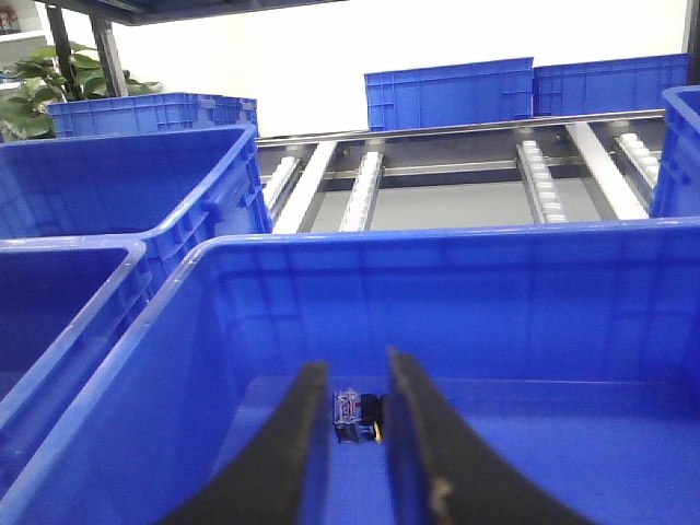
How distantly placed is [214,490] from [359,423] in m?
0.407

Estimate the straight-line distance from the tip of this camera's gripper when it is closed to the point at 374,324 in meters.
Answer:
0.376

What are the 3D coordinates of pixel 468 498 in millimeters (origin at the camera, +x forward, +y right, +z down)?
(66, 15, 30)

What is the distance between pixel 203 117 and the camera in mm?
1713

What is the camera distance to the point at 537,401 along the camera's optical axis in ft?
1.573

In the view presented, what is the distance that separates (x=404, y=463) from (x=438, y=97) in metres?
1.445

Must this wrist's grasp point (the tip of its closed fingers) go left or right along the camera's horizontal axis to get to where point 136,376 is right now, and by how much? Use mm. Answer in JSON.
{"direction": "left", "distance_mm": 143}

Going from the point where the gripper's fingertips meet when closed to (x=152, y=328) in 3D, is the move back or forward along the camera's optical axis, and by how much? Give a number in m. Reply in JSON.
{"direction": "forward", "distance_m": 0.269}

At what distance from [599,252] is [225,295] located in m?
0.316

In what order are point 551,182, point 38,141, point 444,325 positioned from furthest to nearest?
point 551,182, point 38,141, point 444,325

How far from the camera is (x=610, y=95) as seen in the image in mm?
1692

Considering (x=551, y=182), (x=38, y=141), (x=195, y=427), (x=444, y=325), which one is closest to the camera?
(x=195, y=427)

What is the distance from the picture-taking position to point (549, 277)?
43.9cm

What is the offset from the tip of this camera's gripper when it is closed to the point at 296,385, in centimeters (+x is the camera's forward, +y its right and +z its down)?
(-1.6, -1.2, -0.7)

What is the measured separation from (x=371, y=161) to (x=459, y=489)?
40.21 inches

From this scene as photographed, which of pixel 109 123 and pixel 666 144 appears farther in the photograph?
pixel 109 123

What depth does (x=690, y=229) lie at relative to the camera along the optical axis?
1.320 feet

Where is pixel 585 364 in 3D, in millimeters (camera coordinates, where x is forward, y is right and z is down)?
(480, 211, 101)

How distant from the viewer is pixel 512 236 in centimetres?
42.5

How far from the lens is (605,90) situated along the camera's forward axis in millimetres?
1690

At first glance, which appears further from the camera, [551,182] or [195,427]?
[551,182]

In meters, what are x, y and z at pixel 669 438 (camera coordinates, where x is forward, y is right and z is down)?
(0.432, 0.257, 0.149)

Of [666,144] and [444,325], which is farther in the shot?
[666,144]

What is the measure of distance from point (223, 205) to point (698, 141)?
51.8cm

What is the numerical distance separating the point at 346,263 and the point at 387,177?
660 mm

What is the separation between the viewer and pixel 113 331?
1.407 ft

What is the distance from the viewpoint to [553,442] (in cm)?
44.4
